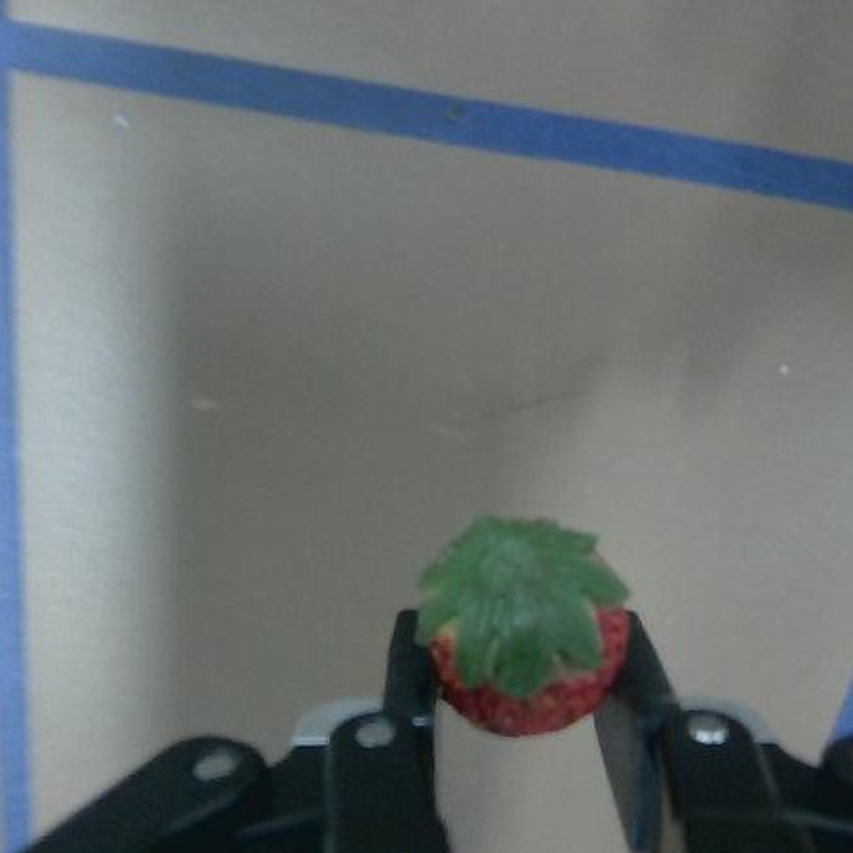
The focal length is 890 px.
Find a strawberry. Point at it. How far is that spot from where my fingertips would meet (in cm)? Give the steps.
Where the fingertips would meet: at (519, 665), depth ≈ 15.9 cm
Strawberry: at (522, 615), depth ≈ 13.2 cm
Forward = object depth - fingertip depth = 13.2 - 15.9 = -2.7 cm
Right of the fingertips ≈ -0.1 cm
Down from the fingertips ≈ -1.4 cm
Total distance = sqrt(forward^2 + right^2 + down^2) = sqrt((-2.7)^2 + (-0.1)^2 + (-1.4)^2) = 3.0 cm
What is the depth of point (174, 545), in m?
0.233
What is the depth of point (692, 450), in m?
0.226
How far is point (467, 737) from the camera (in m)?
0.259
